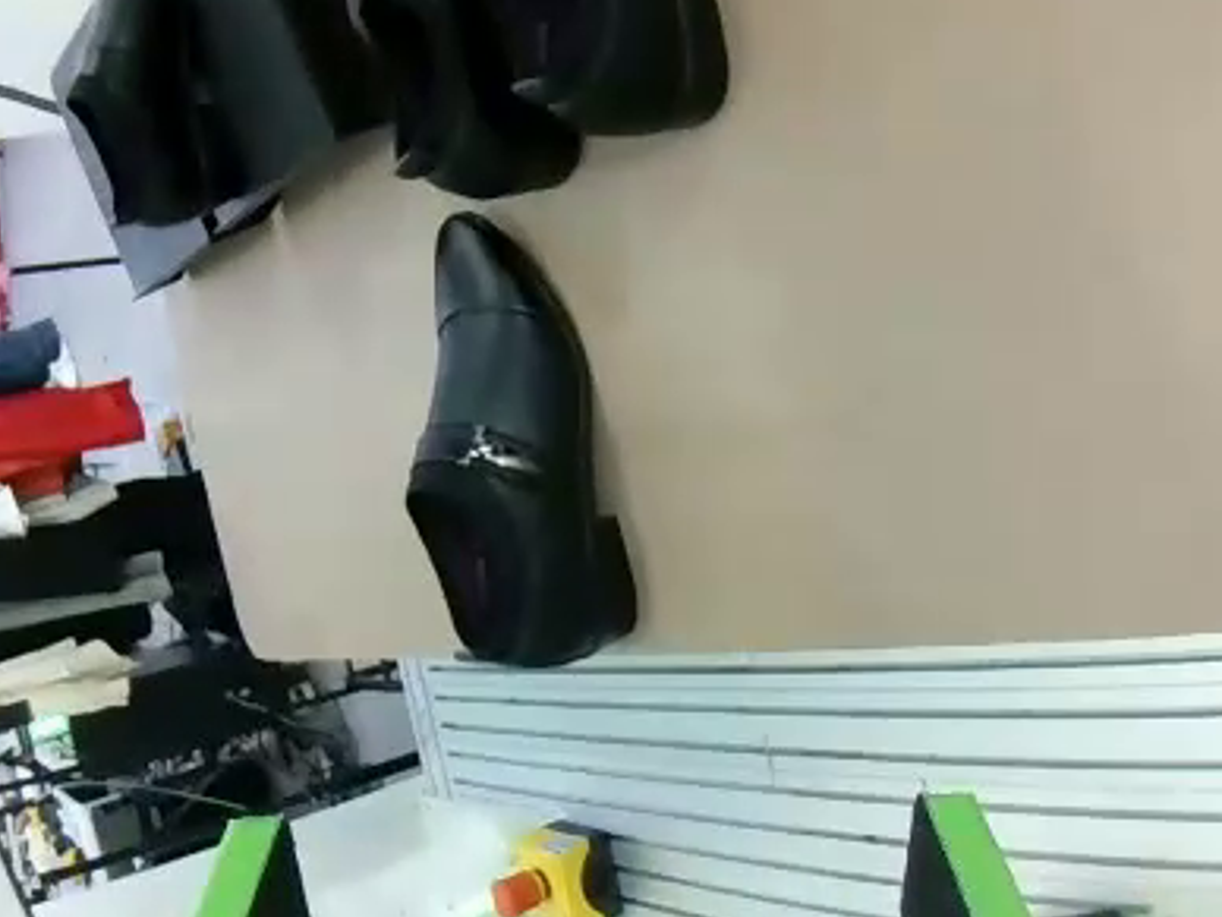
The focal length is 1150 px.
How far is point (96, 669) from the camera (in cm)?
201.1
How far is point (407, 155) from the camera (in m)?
0.59
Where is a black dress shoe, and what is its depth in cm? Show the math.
Location: (527, 553)
Edges: (451, 219), (545, 663)
Size in the image = sqrt((545 - 451)^2 + (663 - 219)^2) = 454 px
Physical size ≈ 26.6 cm
Depth = focal length * physical size / size in the image = 1150 * 26.6 / 454 = 67.4 cm
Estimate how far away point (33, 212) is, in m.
5.18
